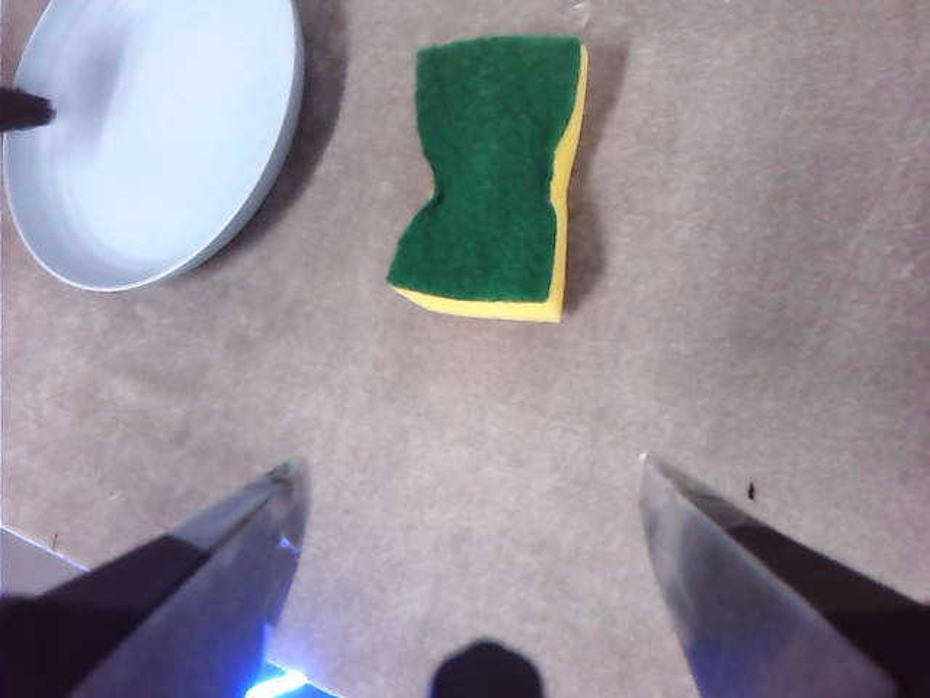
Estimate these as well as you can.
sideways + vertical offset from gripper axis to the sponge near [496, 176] right: 0.8 centimeters and up: 4.4 centimeters
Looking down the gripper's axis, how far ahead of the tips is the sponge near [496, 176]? 13.0 centimeters
